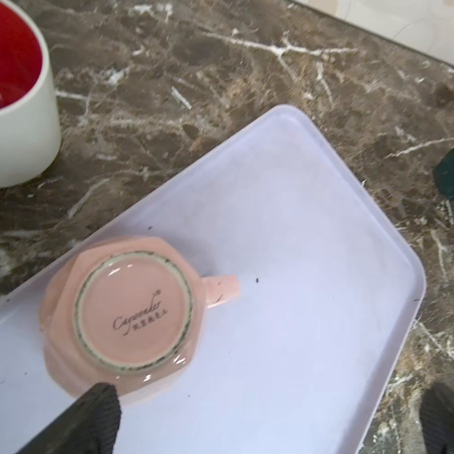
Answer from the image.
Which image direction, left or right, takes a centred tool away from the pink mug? Right.
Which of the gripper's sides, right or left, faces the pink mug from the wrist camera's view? Left.
